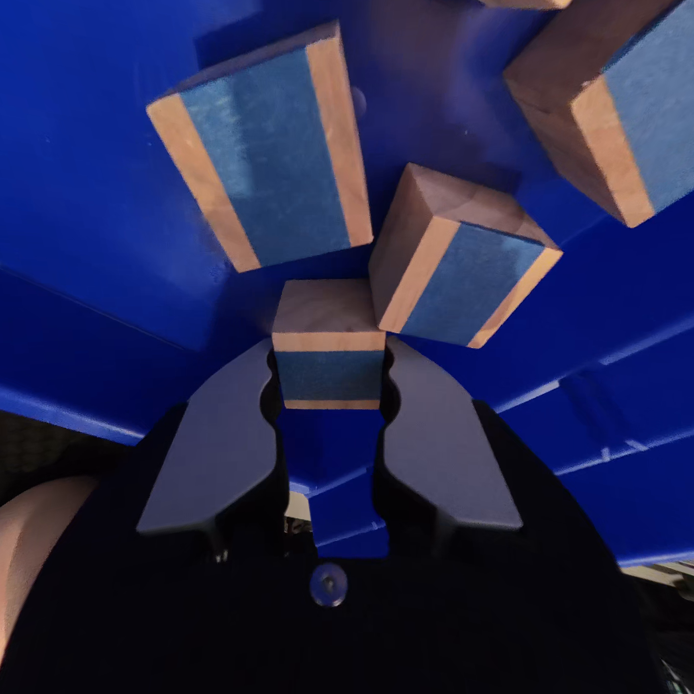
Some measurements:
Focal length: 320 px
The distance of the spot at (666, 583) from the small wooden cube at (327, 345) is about 140.3 cm.
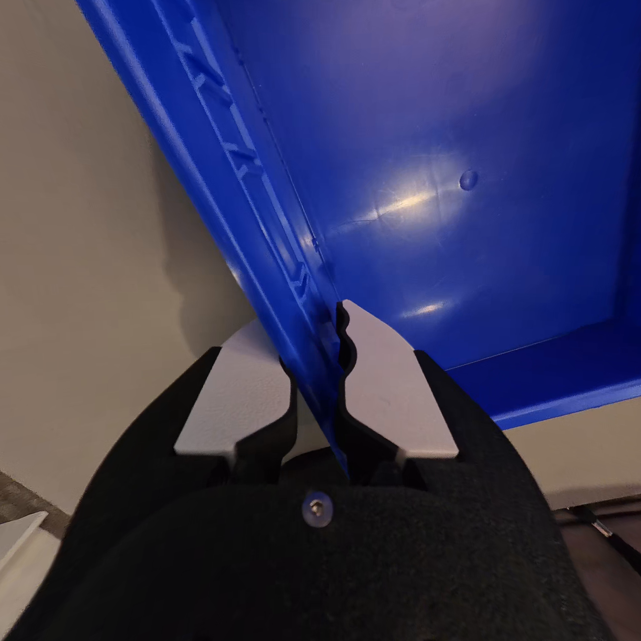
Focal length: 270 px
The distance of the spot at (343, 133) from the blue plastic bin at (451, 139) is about 5.7 cm.
